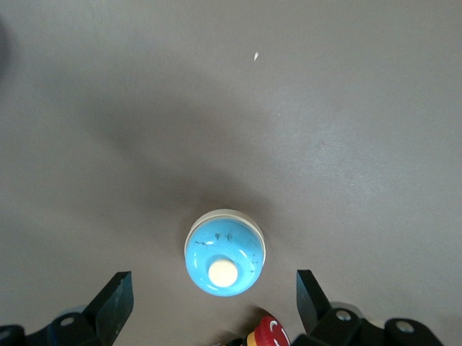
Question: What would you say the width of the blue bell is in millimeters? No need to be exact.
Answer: Approximately 59 millimeters

